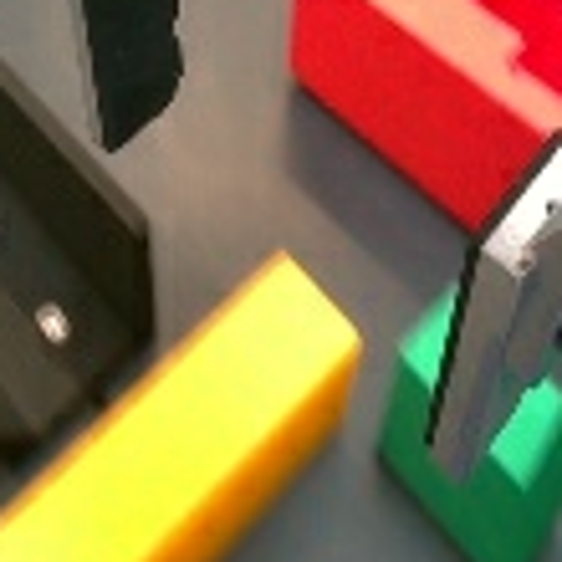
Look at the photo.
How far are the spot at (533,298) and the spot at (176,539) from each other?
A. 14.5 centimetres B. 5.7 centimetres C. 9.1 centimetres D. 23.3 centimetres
A
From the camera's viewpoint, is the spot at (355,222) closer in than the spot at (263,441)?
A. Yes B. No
B
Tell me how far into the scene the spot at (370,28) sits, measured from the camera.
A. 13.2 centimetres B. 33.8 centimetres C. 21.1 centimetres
B
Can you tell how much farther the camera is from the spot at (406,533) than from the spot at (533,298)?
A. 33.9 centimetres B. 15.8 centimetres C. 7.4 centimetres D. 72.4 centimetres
B
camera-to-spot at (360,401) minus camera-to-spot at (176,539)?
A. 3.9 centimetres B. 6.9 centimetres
B
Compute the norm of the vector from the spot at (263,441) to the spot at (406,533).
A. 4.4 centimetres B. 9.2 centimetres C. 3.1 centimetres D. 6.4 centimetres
D
